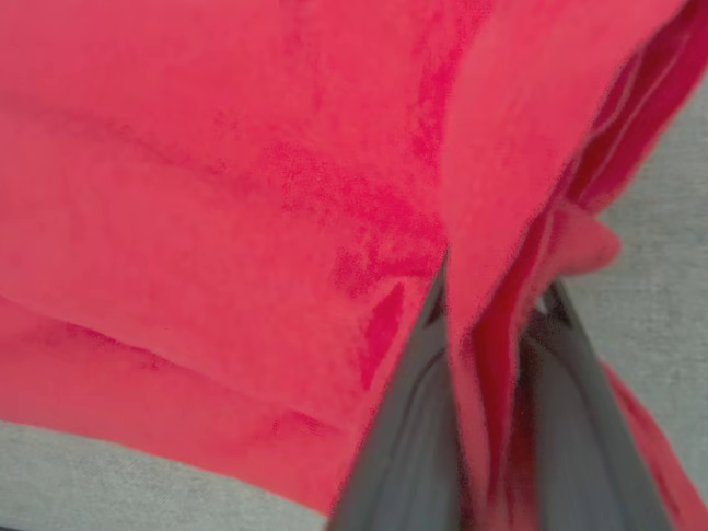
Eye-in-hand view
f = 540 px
Q: What's the distance from my viewpoint to the spot at pixel (681, 176)? Give it in cm. Number only.
A: 13.3
Q: How far from the spot at pixel (251, 105) is the spot at pixel (219, 235)? Give it in cm. Number only.
A: 4.0
Q: Depth to the spot at pixel (219, 235), please. Give it in cm. Number only.
A: 17.5
Q: depth of the spot at pixel (402, 153)
Give it in cm. Number only.
A: 14.5
Q: What is the direct line distance between the spot at pixel (142, 31) and the spot at pixel (681, 176)? Give it in cm. Number only.
A: 16.6
Q: I want to know how far the spot at pixel (352, 198) is from the camera. Give it in cm. Number only.
A: 16.0
